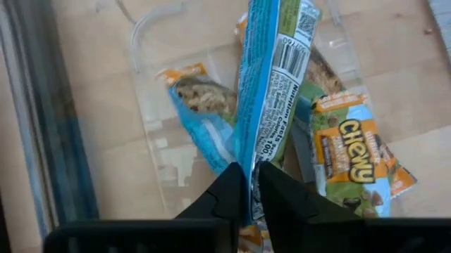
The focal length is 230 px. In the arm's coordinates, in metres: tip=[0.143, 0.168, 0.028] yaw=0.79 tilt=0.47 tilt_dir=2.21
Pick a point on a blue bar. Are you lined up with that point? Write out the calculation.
Blue bar: pixel (271, 92)
Spot straight below the gripper: (248, 168)
Offset right in the image ~ 0.009 m
Offset up in the image ~ 0.035 m
Image right, in the arm's axes = (cos(yaw), sin(yaw)) = (cos(0.79), sin(0.79)) = (0.704, 0.710)
Image up, in the arm's axes = (-sin(yaw), cos(yaw)) = (-0.710, 0.704)
Move = offset right * image right + offset up * image up = 0.009 * (0.704, 0.710) + 0.035 * (-0.710, 0.704) = (-0.019, 0.031) m
Goal = tip + move = (0.143, 0.168) + (-0.019, 0.031) = (0.124, 0.199) m
Length of the move = sqrt((-0.019)**2 + 0.031**2) = 0.036 m
Lined up (within 0.02 m)? 0.036 >= 0.02, so no
